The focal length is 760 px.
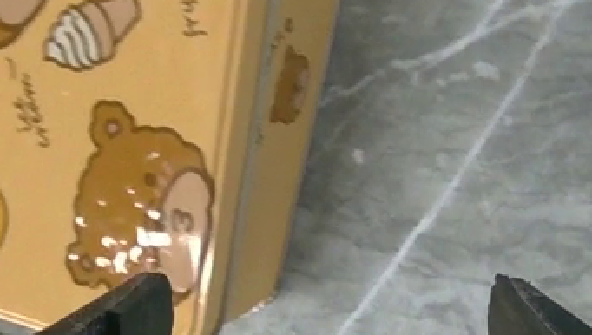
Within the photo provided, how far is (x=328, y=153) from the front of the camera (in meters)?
0.278

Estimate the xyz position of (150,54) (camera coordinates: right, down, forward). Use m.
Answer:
(-0.044, -0.034, 0.234)

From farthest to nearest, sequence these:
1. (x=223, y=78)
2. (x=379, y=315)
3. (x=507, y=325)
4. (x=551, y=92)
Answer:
(x=379, y=315) > (x=551, y=92) > (x=223, y=78) > (x=507, y=325)

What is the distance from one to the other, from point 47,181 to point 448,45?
14.1 centimetres

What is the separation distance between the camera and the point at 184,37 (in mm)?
227

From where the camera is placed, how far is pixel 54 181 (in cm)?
25.3

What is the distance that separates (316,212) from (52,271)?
93 mm

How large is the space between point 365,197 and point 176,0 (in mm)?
96

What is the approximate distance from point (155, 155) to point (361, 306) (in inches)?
3.71

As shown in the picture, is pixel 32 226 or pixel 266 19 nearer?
pixel 266 19

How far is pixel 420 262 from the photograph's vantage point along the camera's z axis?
0.263 m

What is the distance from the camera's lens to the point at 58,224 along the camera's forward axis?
253 mm

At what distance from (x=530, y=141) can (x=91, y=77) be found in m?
0.144

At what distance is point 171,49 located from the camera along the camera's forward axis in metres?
0.230

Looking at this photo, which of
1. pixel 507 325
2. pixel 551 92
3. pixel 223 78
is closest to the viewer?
pixel 507 325

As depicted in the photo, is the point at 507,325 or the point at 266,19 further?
the point at 266,19

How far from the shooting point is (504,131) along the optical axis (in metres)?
0.250

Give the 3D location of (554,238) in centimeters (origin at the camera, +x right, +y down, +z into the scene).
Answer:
(8.6, 2.4, 24.4)

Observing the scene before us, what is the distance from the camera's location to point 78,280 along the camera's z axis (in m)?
0.251

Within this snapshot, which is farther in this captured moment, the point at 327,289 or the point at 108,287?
the point at 327,289

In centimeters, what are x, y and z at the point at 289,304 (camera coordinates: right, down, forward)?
(-0.2, 5.2, 28.6)

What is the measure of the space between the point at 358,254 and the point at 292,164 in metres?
0.041

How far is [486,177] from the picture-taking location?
0.830 feet
